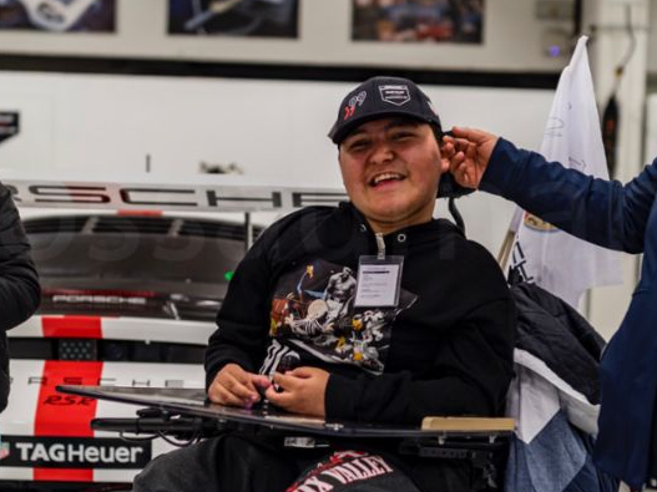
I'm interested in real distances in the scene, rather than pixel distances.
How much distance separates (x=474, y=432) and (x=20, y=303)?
3.21 feet

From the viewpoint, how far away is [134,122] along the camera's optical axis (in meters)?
8.83

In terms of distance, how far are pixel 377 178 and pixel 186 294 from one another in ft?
4.79

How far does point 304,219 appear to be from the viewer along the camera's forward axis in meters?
2.63

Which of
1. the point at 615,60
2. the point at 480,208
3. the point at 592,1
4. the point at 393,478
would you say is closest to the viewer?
the point at 393,478

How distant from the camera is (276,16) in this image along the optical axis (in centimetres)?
1021

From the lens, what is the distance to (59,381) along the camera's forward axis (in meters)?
3.32

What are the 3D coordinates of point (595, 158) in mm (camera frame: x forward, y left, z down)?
(2919, -613, -200)

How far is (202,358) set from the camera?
346cm

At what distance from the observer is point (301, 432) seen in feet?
7.49

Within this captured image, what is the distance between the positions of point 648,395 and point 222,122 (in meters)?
7.17

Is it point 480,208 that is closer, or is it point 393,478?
point 393,478

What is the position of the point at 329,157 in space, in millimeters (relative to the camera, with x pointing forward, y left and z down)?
(8815, -9, -612)

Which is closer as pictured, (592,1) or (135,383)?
(135,383)

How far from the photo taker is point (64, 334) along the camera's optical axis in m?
3.40

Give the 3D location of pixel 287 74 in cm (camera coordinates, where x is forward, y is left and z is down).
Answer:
(1023, 33, -138)

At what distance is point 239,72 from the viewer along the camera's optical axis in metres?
10.3

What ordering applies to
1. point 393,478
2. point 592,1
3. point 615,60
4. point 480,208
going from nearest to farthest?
point 393,478 < point 480,208 < point 615,60 < point 592,1

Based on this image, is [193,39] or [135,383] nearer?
[135,383]

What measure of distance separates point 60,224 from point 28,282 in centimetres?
178

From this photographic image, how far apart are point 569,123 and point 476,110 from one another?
5485 millimetres

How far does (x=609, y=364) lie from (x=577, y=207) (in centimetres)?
38

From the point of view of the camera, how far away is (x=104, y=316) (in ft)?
11.4
